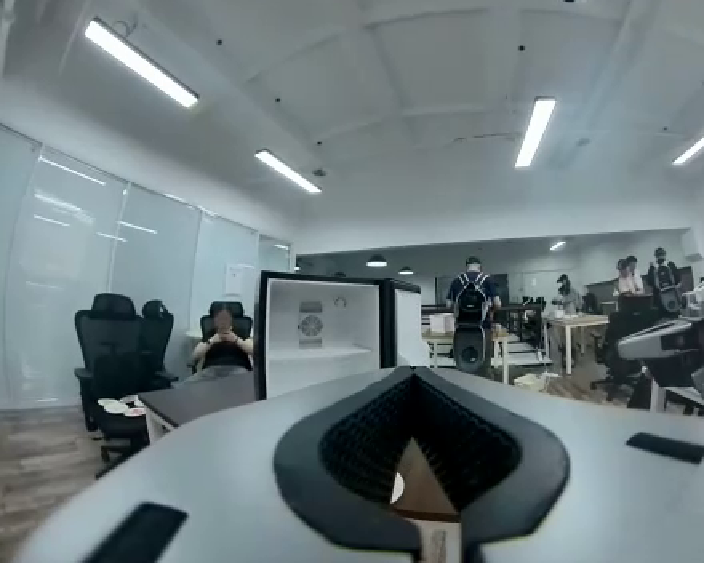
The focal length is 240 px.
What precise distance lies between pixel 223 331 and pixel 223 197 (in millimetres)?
2443

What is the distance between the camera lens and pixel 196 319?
3.252m

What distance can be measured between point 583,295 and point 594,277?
39.1 centimetres

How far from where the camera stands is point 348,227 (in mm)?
4548

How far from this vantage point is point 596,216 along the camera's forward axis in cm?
254.7

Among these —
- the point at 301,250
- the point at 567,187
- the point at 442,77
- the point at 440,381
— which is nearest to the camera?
the point at 440,381

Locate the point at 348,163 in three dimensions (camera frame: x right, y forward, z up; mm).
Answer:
(-134, 4097, 2101)

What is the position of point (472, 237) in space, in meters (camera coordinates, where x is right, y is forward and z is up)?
(1.919, 3.508, 0.688)

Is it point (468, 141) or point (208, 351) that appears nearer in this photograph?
point (208, 351)

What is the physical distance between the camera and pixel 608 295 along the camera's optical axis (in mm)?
2742

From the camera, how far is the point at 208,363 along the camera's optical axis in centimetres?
217.4

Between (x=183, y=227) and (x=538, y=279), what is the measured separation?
5689 millimetres

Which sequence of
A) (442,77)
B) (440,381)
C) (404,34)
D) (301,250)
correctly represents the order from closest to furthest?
(440,381) < (404,34) < (442,77) < (301,250)

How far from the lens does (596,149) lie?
2247mm

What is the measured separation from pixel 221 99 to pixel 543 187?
4.939m

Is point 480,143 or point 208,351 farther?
point 480,143

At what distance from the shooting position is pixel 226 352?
2.184 meters

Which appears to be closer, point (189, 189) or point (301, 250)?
point (189, 189)

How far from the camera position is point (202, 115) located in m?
2.820

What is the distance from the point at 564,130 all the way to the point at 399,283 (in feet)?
12.298

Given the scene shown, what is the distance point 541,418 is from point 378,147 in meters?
4.368

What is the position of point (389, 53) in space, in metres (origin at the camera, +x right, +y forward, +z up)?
(0.281, 1.976, 2.491)

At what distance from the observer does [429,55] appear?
189.0 cm
